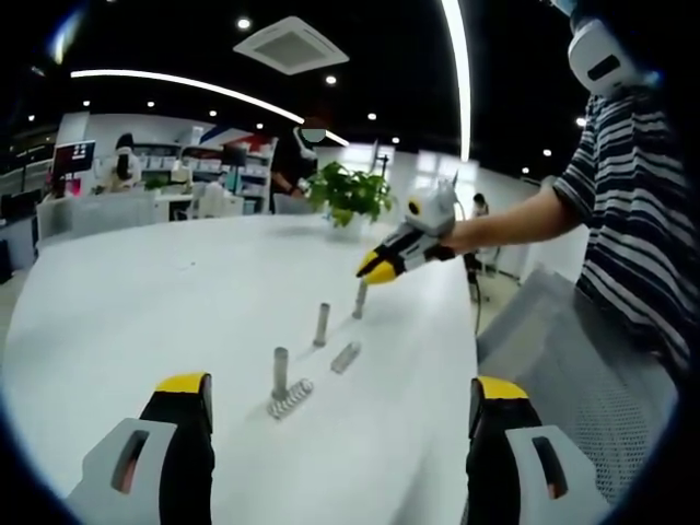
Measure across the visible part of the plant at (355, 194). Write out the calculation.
Actual size ≈ 34.6 cm
Edges: (308, 194), (388, 194)
Size in pixels = 388 − 308 = 80 px
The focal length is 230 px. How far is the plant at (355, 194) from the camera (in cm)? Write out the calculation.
Depth = focal length × actual size ÷ size in pixels = 230 × 34.6 ÷ 80 = 99.5 cm
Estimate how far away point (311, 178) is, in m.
0.965
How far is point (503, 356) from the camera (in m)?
0.299
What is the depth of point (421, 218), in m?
0.327
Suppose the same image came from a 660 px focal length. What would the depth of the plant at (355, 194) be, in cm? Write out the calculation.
Depth = focal length × actual size ÷ size in pixels = 660 × 34.6 ÷ 80 = 285.4 cm
